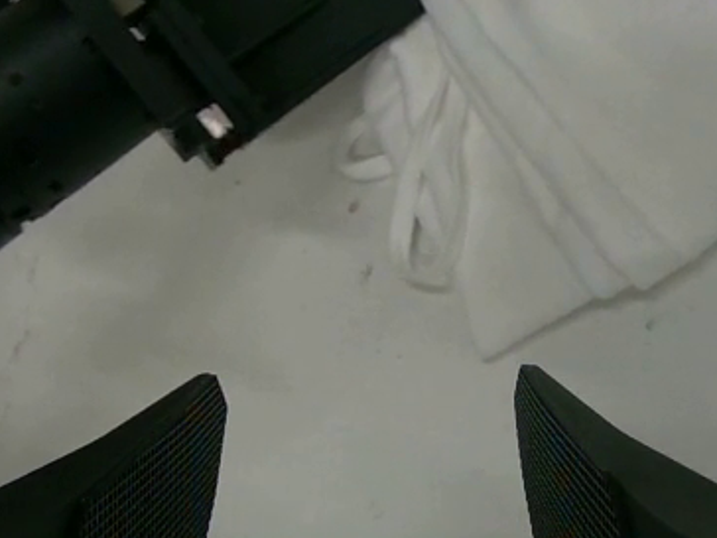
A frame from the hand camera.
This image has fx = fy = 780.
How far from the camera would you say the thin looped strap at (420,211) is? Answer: 27.7cm
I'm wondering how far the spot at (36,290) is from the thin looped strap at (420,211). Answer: 27.6cm
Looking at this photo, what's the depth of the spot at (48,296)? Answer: 44.5cm
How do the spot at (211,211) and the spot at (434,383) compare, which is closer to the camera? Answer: the spot at (434,383)
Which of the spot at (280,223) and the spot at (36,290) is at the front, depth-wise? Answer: the spot at (280,223)
